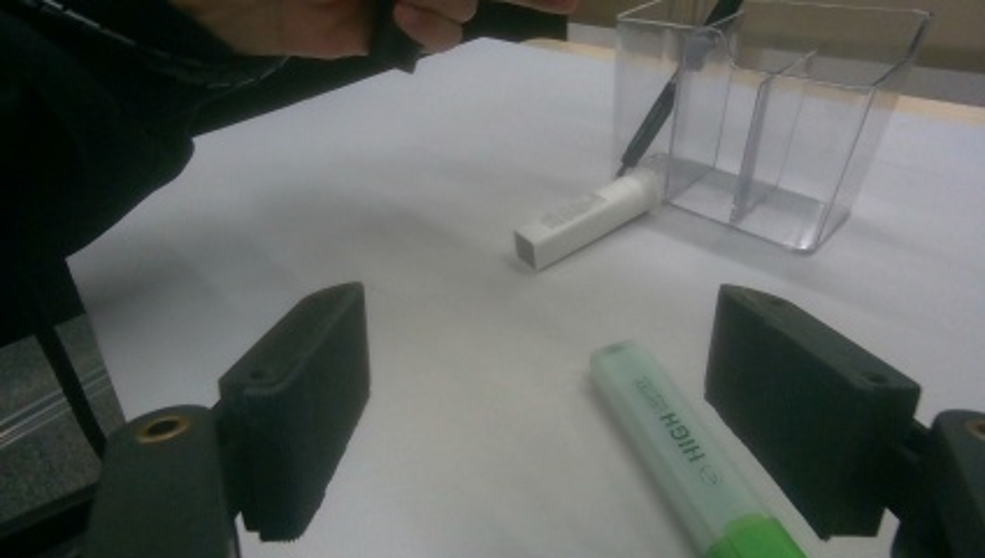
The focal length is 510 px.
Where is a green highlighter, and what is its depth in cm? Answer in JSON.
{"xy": [732, 528], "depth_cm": 14.4}
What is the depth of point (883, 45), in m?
0.236
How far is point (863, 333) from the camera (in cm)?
21.4
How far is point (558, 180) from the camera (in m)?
0.342
